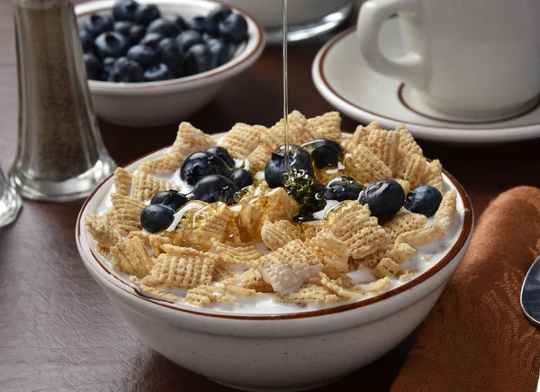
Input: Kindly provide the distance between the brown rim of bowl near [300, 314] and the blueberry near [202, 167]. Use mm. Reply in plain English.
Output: Measured in 3D, the distance from the brown rim of bowl near [300, 314] to the blueberry near [202, 167] is 93 mm.
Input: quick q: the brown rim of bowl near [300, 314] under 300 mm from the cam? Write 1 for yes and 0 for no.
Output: 0
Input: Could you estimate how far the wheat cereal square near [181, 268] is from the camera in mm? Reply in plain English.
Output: The estimated depth of the wheat cereal square near [181, 268] from the camera is 405 mm.
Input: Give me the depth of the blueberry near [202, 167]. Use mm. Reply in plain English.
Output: The z-distance from the camera to the blueberry near [202, 167] is 461 mm.
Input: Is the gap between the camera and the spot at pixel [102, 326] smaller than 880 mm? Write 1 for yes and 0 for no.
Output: 1
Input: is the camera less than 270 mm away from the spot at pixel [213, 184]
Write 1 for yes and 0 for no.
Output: 0
